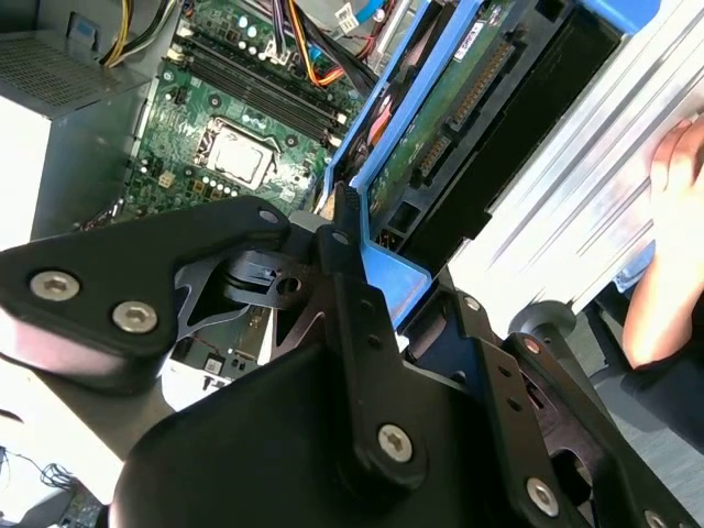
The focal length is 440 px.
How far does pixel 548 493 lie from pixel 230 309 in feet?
0.247

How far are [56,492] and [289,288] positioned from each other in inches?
95.00

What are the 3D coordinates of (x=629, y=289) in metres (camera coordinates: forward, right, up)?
(0.778, 0.503, -0.051)

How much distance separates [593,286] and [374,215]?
1.502 ft

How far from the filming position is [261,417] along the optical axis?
0.212ft

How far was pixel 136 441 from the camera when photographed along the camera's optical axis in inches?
2.43

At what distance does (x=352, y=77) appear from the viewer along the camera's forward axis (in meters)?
0.312

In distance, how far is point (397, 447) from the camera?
64 millimetres

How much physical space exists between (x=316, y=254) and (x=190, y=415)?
0.054 meters

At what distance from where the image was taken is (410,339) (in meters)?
0.132

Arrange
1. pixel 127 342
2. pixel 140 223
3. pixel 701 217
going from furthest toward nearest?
pixel 701 217
pixel 140 223
pixel 127 342

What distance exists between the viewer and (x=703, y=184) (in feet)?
1.272

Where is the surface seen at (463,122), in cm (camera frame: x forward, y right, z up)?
(11.9, 3.1, 3.8)

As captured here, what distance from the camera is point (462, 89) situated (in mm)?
117

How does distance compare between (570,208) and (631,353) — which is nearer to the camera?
(570,208)

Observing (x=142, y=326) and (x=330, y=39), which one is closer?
(x=142, y=326)

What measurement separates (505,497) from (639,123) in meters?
0.459

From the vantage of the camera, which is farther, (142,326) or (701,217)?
(701,217)

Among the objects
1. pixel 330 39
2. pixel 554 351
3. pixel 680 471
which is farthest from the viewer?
pixel 680 471

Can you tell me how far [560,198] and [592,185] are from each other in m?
0.033

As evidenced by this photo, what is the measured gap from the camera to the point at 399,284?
0.130m

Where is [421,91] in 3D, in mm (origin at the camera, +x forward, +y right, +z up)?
(133, 22, 52)

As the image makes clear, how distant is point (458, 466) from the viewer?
7.2 cm
